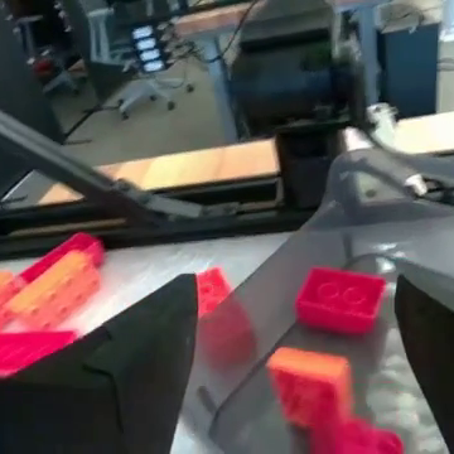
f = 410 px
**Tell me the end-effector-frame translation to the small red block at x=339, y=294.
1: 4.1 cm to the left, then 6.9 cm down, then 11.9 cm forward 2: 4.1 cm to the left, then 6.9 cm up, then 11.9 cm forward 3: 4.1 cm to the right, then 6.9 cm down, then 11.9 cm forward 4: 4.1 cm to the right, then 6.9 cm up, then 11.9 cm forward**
3

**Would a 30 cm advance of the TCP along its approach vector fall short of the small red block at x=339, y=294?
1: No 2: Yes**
1

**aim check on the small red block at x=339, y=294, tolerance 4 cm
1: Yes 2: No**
2

